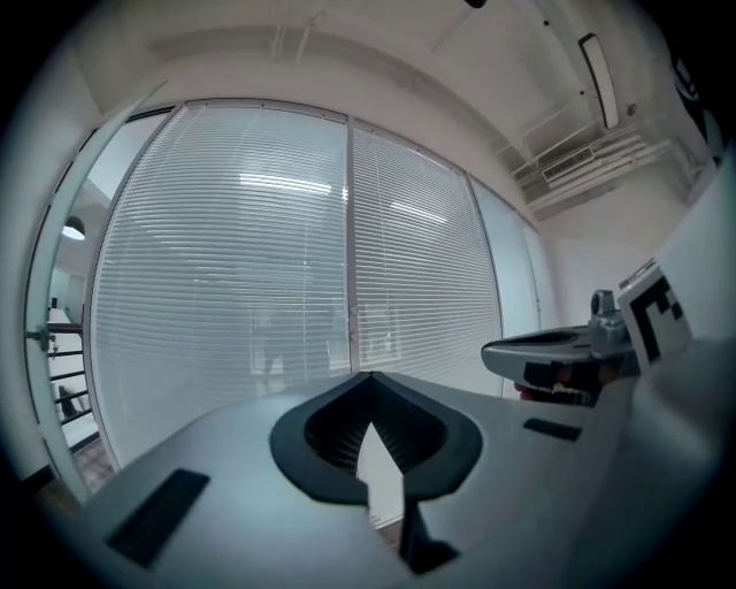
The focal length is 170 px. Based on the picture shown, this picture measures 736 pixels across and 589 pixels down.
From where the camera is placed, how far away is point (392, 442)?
0.274ft

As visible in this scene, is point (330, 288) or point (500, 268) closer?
point (330, 288)

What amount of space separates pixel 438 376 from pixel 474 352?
0.275 metres

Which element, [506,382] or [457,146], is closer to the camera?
[506,382]

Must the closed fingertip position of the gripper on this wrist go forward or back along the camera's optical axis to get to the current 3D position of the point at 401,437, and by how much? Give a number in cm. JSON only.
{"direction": "back", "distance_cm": 3.4}

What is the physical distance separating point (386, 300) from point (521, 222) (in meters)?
1.907

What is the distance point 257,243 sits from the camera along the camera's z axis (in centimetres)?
50.9

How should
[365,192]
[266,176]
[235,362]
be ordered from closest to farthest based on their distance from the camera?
[235,362], [266,176], [365,192]

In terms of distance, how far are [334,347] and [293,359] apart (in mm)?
134

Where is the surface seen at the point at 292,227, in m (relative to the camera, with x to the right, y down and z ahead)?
(-0.273, -0.235, 0.566)

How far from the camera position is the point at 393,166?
826mm

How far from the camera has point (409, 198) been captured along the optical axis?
818mm

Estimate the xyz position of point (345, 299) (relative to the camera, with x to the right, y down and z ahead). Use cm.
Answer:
(-8.3, 2.3, 59.9)

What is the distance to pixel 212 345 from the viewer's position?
0.405 meters

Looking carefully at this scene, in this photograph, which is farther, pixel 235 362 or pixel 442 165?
pixel 442 165

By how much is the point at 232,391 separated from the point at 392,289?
2.152ft

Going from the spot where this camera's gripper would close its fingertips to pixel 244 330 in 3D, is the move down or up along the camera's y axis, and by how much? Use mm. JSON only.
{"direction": "down", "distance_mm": 61}

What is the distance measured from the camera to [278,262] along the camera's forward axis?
53.0cm

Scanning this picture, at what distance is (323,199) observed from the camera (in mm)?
631

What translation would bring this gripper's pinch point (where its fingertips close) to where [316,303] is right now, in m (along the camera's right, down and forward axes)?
(-0.182, -0.020, 0.448)

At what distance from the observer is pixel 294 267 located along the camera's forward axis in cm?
54.9

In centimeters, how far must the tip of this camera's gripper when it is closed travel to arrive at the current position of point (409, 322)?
59.8

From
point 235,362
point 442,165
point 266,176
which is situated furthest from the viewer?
point 442,165

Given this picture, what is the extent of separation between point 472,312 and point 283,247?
0.928m

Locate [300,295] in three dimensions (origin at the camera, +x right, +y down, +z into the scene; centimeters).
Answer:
(-22.4, 0.7, 54.3)

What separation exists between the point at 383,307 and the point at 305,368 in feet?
1.137

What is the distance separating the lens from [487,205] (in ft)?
3.753
